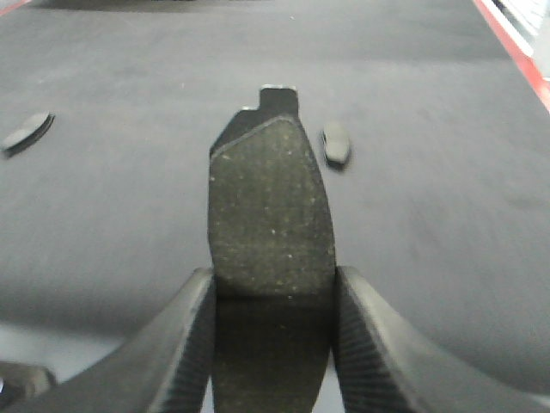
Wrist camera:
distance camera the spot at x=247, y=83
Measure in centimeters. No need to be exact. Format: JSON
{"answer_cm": 78}

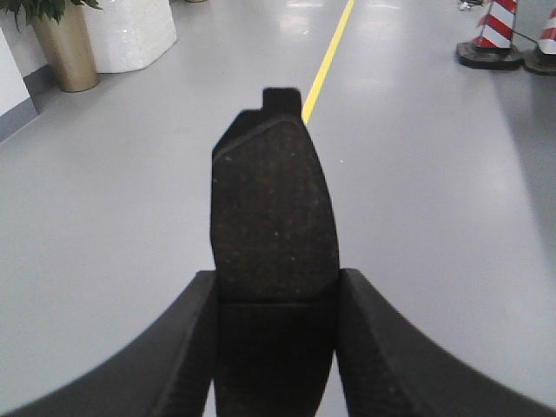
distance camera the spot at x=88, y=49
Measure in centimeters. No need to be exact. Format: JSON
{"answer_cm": 265}

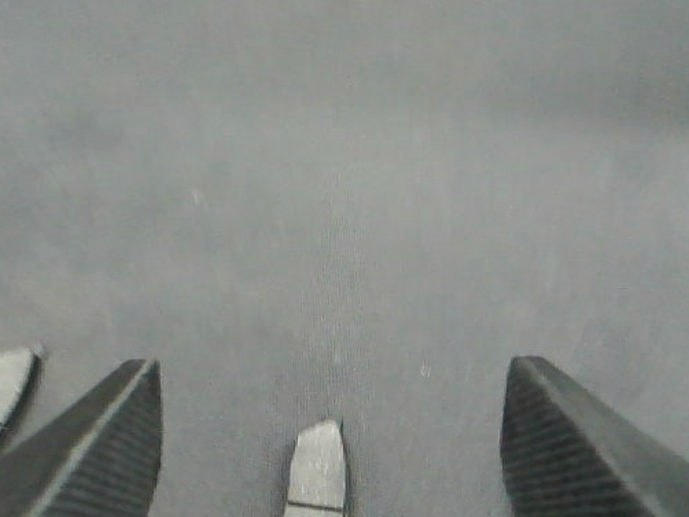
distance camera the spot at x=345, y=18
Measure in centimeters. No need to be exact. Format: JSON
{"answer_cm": 64}

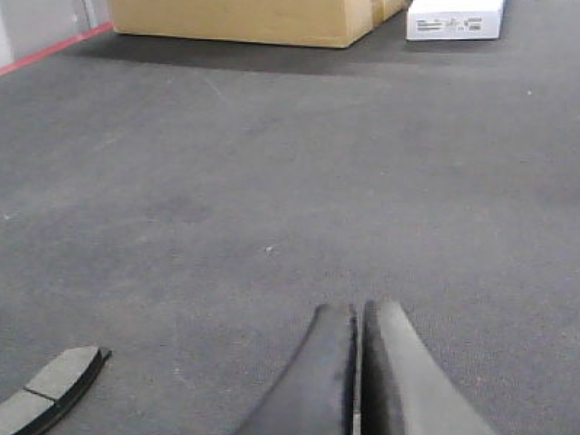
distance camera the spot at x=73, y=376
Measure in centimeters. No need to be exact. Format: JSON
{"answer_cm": 49}

